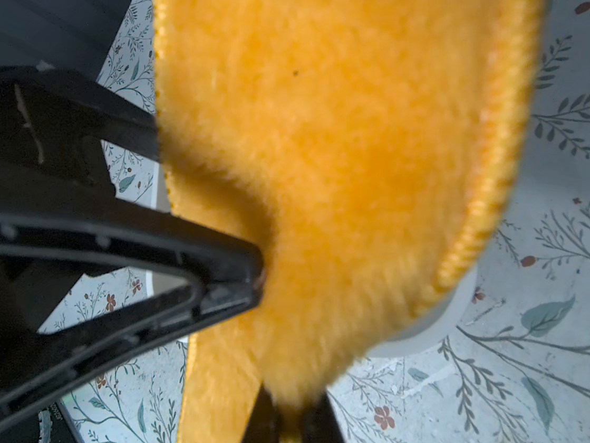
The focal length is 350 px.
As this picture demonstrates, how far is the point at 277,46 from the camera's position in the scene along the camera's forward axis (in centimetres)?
7.4

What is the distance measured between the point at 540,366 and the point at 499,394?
0.029m

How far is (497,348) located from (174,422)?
11.40 inches

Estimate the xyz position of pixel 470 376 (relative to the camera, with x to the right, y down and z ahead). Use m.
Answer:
(0.112, 0.091, 0.237)

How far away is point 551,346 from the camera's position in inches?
8.57

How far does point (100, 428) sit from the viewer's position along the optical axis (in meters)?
0.407

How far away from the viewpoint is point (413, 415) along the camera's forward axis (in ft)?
0.826

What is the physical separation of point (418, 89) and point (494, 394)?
0.769 feet

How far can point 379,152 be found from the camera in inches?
2.50

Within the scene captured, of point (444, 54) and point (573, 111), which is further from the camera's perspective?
point (573, 111)

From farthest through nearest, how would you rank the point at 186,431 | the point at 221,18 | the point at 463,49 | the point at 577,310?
the point at 577,310 > the point at 186,431 > the point at 221,18 > the point at 463,49

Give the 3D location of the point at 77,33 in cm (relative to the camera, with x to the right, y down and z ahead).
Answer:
(-34.5, -27.8, 53.8)

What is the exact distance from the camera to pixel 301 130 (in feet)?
0.246

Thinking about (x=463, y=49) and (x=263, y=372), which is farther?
(x=263, y=372)

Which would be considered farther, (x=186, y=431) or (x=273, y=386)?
(x=186, y=431)

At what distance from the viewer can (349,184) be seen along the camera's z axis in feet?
0.232

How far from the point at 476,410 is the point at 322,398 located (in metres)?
0.200

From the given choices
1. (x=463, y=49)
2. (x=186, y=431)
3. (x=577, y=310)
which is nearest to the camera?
(x=463, y=49)

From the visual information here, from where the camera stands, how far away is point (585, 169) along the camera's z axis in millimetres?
218

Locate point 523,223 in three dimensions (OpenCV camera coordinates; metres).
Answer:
(0.148, 0.000, 0.231)

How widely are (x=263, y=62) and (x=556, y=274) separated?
228mm

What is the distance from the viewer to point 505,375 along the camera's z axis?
0.748 ft
